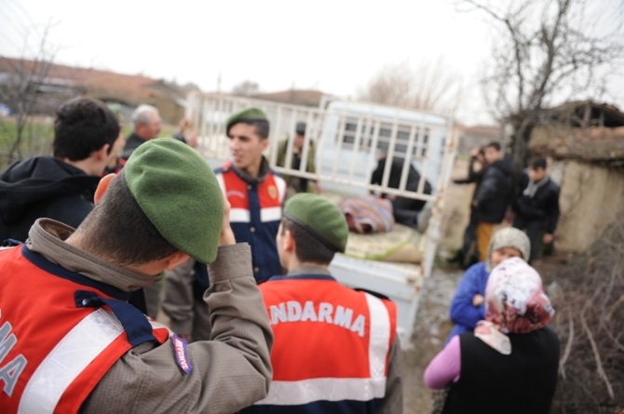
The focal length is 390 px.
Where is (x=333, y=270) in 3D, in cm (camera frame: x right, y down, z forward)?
(21, 62, 384)

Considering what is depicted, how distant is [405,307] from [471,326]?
1.30m

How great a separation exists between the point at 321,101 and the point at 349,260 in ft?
12.4

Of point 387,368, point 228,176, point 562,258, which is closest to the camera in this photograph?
point 387,368

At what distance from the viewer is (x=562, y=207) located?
26.1ft

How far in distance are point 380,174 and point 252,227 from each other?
366 centimetres

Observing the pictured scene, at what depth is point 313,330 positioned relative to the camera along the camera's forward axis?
4.83 feet

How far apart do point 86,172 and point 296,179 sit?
11.3ft

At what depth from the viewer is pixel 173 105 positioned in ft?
129

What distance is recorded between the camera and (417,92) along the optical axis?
21875 mm

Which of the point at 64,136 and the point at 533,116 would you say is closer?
the point at 64,136

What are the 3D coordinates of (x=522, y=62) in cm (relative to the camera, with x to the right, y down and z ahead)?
(302, -207, 567)

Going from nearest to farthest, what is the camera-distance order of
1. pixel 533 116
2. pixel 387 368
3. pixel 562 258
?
pixel 387 368, pixel 533 116, pixel 562 258

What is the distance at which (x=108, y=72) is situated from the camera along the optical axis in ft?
13.8

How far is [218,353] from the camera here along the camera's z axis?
95 centimetres

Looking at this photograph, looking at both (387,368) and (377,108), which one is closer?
(387,368)

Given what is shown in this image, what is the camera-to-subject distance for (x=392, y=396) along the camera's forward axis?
160 centimetres

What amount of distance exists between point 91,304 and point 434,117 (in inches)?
240

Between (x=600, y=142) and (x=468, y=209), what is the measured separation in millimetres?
5304

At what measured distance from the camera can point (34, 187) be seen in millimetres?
1525

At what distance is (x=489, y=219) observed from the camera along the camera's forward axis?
5688mm

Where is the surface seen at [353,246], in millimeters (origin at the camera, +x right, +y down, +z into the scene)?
(452, 427, 4305)

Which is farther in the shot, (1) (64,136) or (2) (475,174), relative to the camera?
(2) (475,174)
